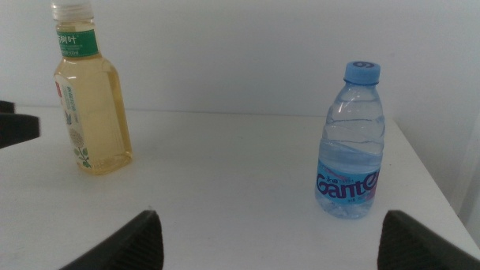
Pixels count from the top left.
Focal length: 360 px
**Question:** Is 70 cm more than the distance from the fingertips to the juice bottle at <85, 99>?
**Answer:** Yes

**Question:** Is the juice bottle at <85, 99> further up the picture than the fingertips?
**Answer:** Yes

